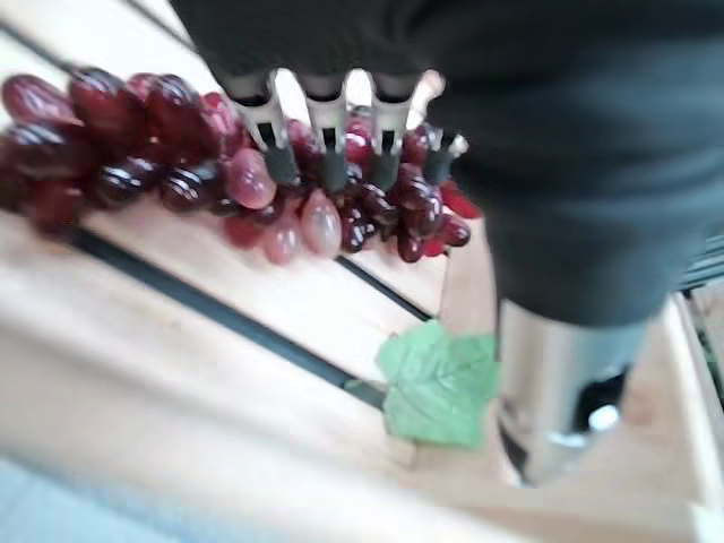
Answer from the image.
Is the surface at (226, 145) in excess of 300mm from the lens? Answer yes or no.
no

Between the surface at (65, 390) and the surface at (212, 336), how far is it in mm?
74

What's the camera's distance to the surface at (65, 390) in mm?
111

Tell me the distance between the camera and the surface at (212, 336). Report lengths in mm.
183

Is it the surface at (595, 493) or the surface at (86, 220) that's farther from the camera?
surface at (86, 220)

